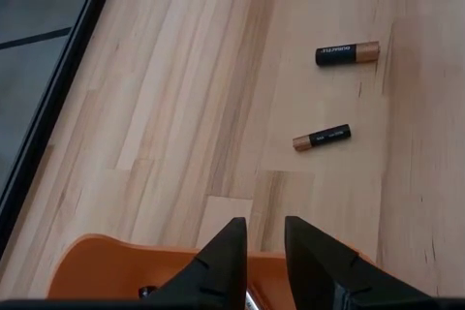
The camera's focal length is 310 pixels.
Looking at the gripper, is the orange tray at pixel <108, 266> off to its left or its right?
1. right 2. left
2

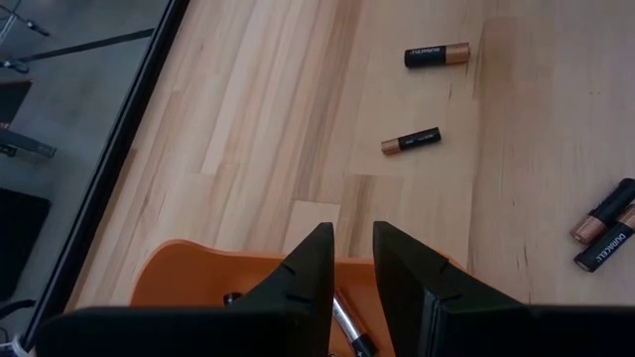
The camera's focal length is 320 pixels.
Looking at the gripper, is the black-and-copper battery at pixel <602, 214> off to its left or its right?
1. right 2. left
1

